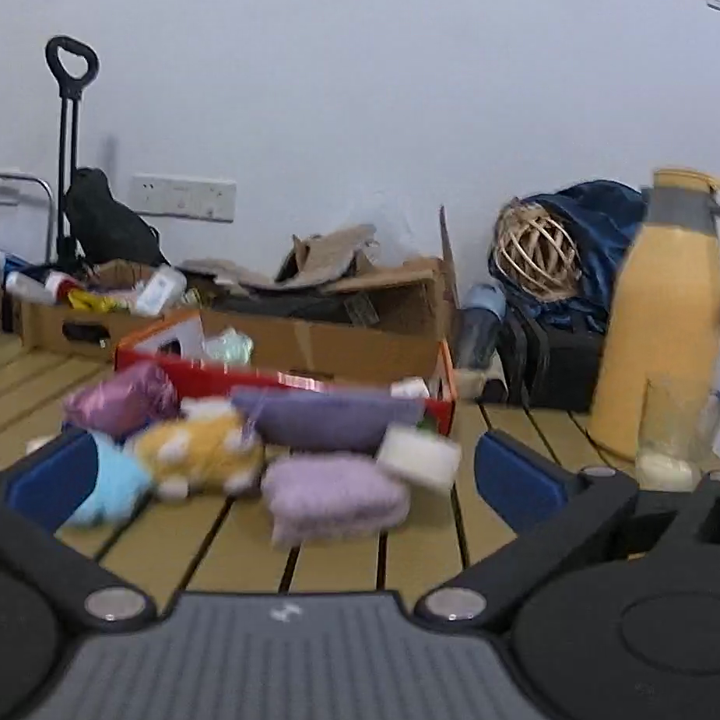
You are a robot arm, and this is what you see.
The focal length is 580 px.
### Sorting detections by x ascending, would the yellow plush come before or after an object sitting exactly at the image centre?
Before.

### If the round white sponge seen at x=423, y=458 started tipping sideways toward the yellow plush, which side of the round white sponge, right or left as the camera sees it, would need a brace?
Left.

